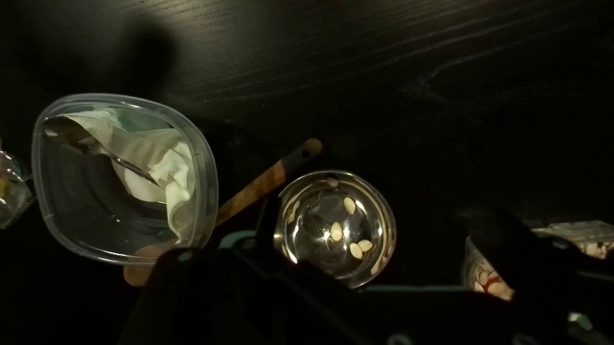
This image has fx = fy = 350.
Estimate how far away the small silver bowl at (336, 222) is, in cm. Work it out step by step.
Physical size ≈ 12.1 cm
Opposite edges: (281, 199), (393, 249)
Size in pixels = √((393 − 281)² + (249 − 199)²) = 123 px
Depth = focal length × physical size ÷ size in pixels = 350 × 12.1 ÷ 123 = 34.4 cm
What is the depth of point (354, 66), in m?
0.35
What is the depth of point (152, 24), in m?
0.36
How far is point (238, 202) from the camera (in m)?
0.39
